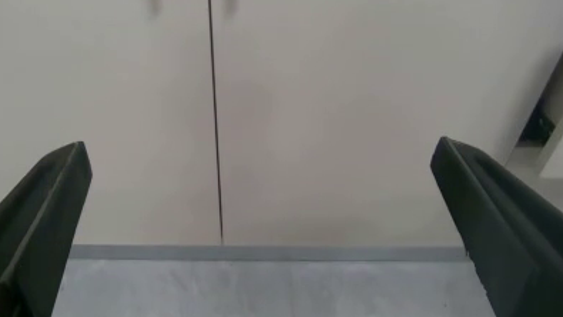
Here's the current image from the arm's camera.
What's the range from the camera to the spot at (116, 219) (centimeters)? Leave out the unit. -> 70.0
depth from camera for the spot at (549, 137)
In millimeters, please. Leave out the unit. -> 635
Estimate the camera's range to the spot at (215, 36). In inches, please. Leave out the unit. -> 20.4
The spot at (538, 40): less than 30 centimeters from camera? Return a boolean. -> False
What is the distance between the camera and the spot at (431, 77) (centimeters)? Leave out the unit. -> 58.1
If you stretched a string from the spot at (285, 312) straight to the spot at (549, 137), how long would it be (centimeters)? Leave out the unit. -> 46.4
